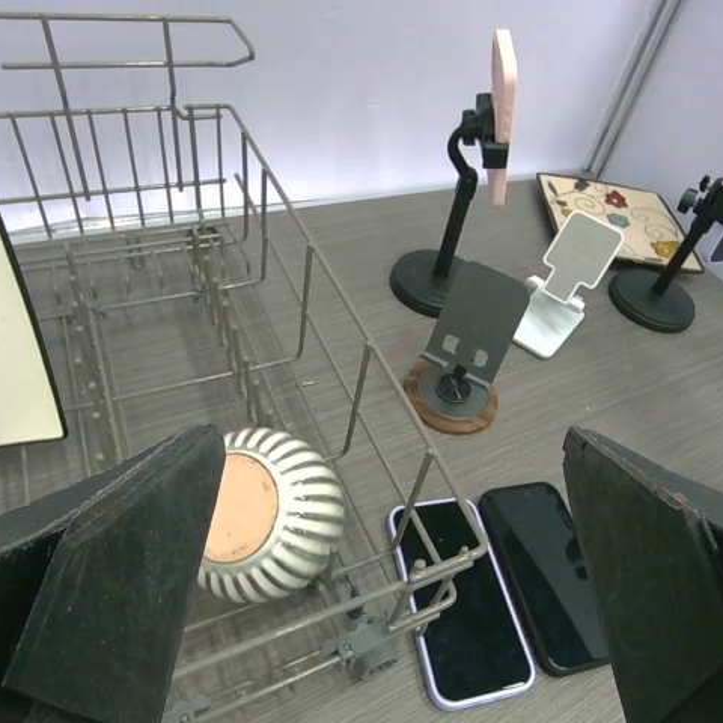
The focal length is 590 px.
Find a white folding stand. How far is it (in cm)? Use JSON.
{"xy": [586, 244], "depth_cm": 63.2}
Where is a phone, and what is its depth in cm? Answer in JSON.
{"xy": [529, 526], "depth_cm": 48.4}
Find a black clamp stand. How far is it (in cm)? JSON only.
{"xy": [422, 274], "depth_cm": 67.8}
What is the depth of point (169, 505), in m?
0.114
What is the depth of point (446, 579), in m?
0.310
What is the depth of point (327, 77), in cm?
70.6
